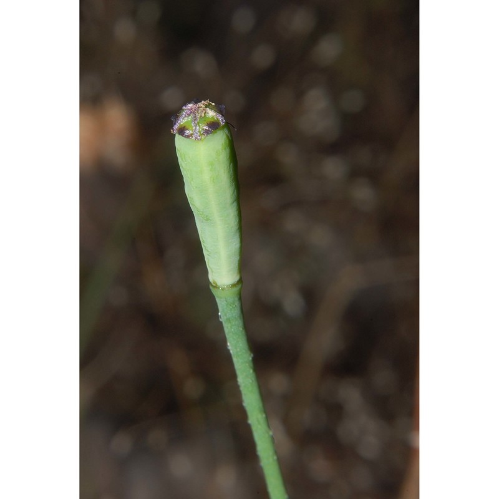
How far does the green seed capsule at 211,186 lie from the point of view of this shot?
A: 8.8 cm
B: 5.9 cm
A: 8.8 cm
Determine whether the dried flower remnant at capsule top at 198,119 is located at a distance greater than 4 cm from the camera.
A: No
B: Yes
B: Yes
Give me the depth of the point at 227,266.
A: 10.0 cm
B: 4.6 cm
A: 10.0 cm
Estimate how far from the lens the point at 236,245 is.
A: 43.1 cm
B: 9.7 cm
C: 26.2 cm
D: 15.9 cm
B: 9.7 cm
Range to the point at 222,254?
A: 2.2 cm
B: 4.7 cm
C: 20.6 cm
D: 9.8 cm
D: 9.8 cm
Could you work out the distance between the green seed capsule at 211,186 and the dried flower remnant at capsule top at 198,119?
0.8 cm
